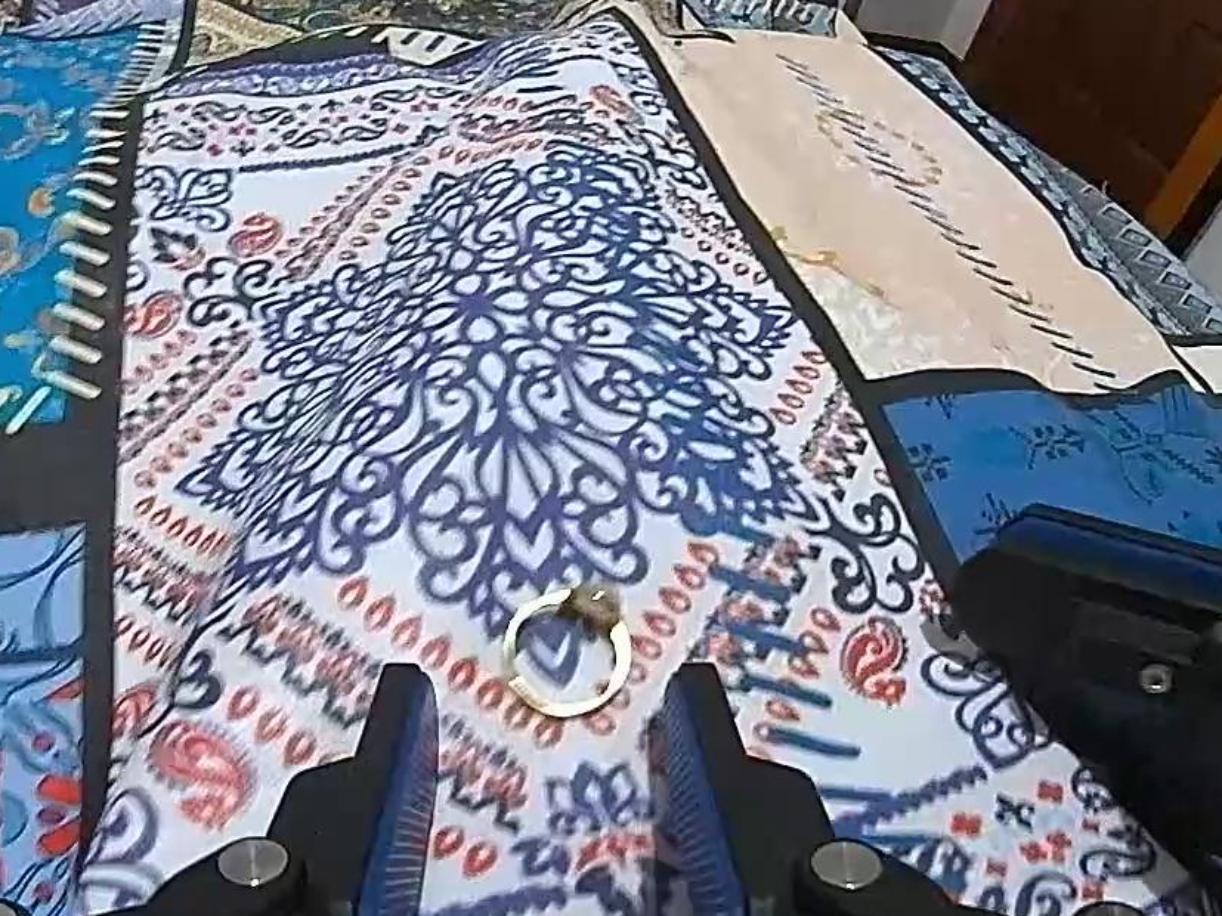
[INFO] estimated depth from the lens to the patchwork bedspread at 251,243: 23.3 cm
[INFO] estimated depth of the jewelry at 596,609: 14.0 cm
